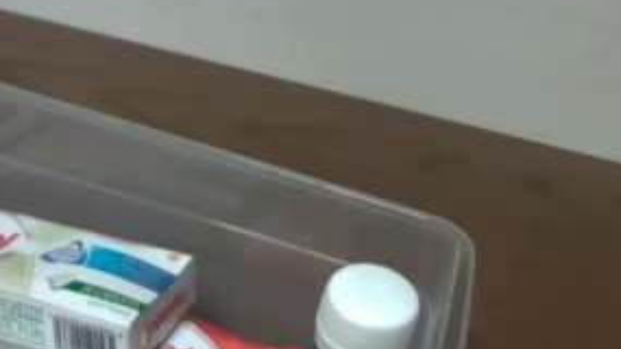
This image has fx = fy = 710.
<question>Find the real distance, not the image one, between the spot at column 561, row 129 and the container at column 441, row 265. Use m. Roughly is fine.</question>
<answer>0.36m</answer>
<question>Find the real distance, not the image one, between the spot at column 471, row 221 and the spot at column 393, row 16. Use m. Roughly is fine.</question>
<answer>0.19m</answer>
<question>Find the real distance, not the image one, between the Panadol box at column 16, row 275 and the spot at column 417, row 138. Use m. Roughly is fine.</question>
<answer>0.36m</answer>
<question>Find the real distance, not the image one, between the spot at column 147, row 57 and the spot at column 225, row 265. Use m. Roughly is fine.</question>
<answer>0.33m</answer>
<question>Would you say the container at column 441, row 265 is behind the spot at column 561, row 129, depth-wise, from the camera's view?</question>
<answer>no</answer>
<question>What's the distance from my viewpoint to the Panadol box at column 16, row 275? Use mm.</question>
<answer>279mm</answer>
